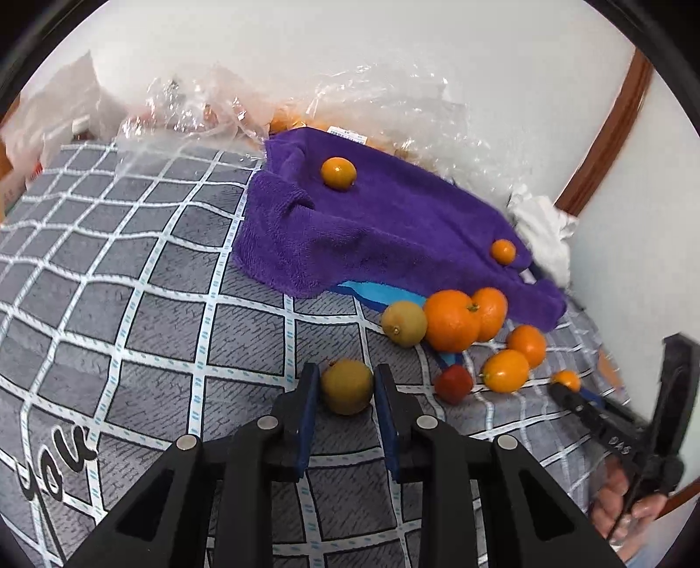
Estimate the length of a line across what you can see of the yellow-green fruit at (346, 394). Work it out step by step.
Physical size ≈ 2.5 cm
Edges: (346, 359), (346, 415)
Size in pixels = 415 − 359 = 56 px
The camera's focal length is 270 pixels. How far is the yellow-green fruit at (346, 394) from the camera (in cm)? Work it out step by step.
Depth = focal length × physical size ÷ size in pixels = 270 × 2.5 ÷ 56 = 12.1 cm
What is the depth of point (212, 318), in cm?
12.1
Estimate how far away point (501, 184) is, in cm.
43.3
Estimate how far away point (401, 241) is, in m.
0.17
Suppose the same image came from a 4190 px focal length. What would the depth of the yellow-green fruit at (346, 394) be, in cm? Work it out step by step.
Depth = focal length × physical size ÷ size in pixels = 4190 × 2.5 ÷ 56 = 187.1 cm
